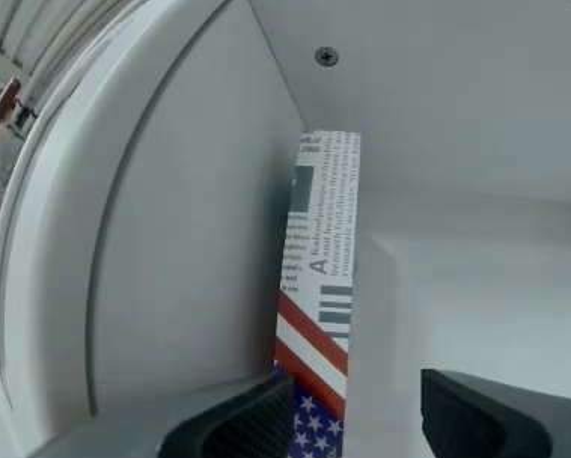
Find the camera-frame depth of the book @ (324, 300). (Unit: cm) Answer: 10.3cm
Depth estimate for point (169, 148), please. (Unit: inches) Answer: 3.4in
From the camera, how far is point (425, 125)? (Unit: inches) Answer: 6.1in
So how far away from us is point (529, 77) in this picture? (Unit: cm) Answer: 7.9cm
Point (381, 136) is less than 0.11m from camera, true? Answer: No
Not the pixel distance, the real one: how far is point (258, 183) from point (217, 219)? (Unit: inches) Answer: 1.6in
